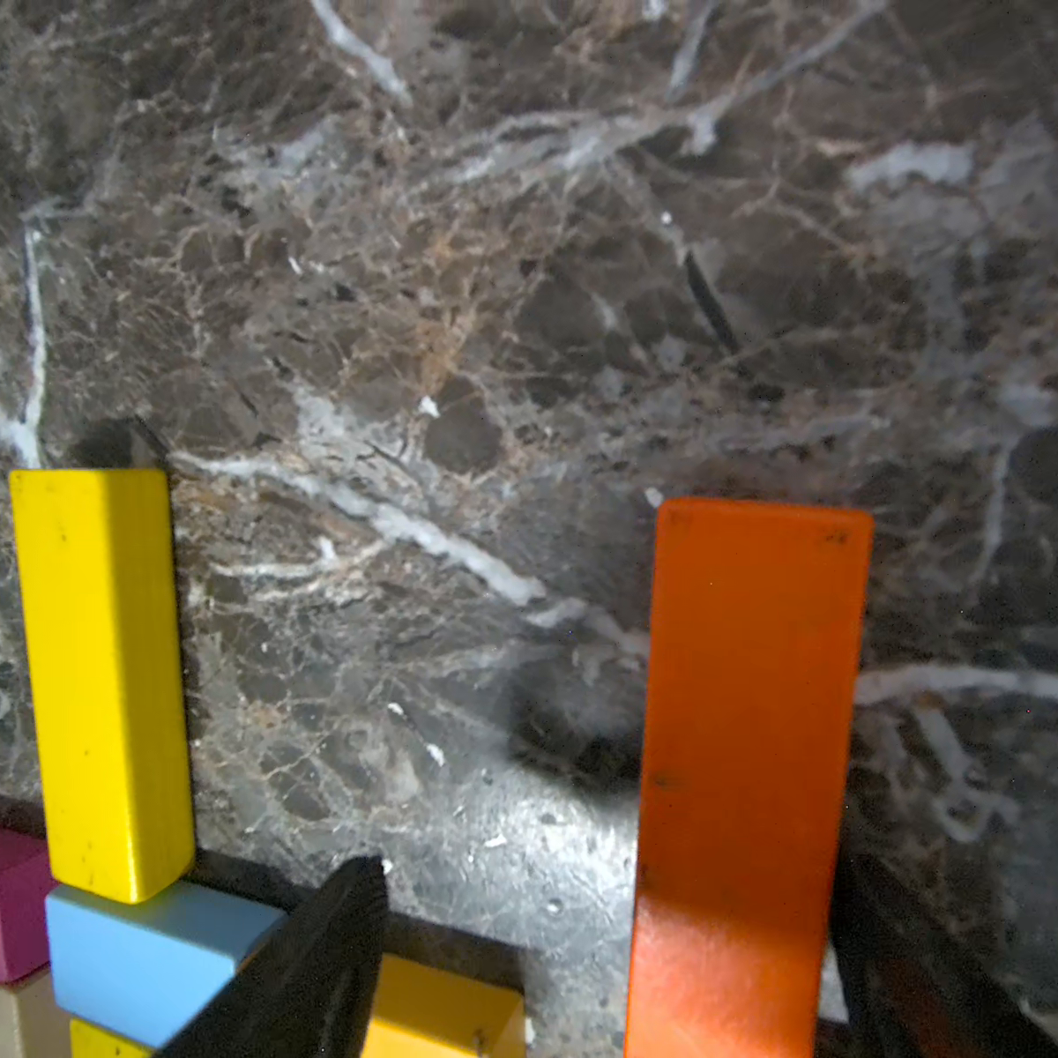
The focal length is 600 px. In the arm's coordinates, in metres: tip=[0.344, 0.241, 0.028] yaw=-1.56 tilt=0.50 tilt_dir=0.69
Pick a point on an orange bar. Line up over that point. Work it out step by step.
Orange bar: pixel (753, 732)
Going straight down, the gripper lands at: (631, 832)
Offset right in the picture ~ 0.022 m
Offset up in the picture ~ 0.026 m
Picture right, in the arm's axes = (cos(yaw), sin(yaw)) = (cos(-1.56), sin(-1.56)) = (0.011, -1.000)
Picture up, in the arm's axes = (-sin(yaw), cos(yaw)) = (1.000, 0.011)
Move = offset right * picture right + offset up * picture up = 0.022 * (0.011, -1.000) + 0.026 * (1.000, 0.011) = (0.026, -0.022) m
New position = tip + move = (0.344, 0.241) + (0.026, -0.022) = (0.370, 0.219) m
Length of the move = sqrt(0.026**2 + (-0.022)**2) = 0.034 m
Lined up before the move (within 0.02 m)? 0.034 >= 0.02, so no
